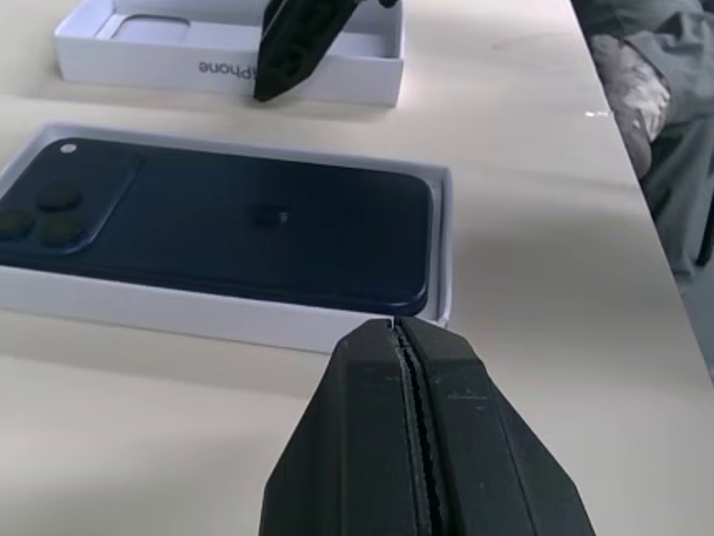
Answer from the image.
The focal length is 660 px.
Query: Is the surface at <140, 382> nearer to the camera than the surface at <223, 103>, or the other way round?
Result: Measured from the camera, the closer of the surface at <223, 103> and the surface at <140, 382> is the surface at <140, 382>.
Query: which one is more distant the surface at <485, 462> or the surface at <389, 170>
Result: Ranking the surface at <485, 462> and the surface at <389, 170> by depth, the farther comes out as the surface at <389, 170>.
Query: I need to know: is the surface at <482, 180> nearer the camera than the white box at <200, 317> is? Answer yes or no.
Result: no
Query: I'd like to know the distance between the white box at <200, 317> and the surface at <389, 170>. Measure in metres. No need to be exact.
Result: distance from the white box at <200, 317> to the surface at <389, 170> is roughly 0.10 m
